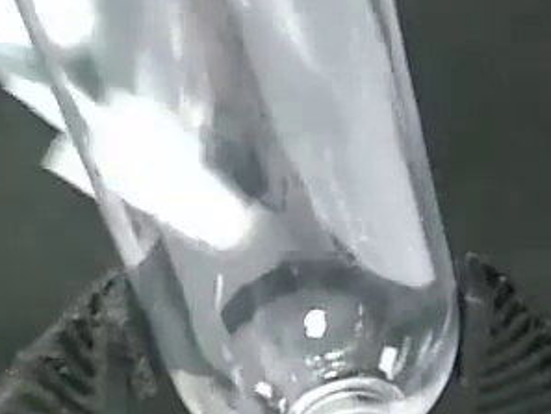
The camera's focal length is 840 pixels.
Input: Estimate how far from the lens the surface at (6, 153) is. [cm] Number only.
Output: 20.0
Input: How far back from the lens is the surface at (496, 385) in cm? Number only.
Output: 10.6
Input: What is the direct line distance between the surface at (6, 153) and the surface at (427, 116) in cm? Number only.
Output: 10.7
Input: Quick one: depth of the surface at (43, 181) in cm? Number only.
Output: 20.4
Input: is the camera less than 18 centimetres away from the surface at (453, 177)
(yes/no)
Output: no
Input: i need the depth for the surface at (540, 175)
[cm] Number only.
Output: 23.4
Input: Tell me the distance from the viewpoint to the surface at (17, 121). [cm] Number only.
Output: 19.9
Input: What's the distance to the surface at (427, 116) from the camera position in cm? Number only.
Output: 22.2
